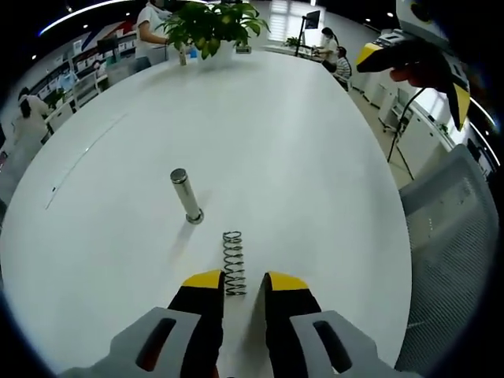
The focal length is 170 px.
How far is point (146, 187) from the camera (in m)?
0.165
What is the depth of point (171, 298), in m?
0.105
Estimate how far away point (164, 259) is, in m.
0.123
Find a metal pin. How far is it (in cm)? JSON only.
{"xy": [187, 196], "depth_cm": 11.7}
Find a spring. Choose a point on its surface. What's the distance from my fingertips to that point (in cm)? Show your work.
Where the fingertips would meet: at (252, 274), depth ≈ 11.6 cm
Spring: at (232, 261), depth ≈ 12.8 cm
Ahead = object depth - fingertip depth = 12.8 - 11.6 = 1.2 cm
Right of the fingertips ≈ -1.6 cm
Down from the fingertips ≈ -0.6 cm
Straight-line distance = √(ahead² + right² + down²) = √(1.2² + (-1.6)² + (-0.6)²) = 2.1 cm
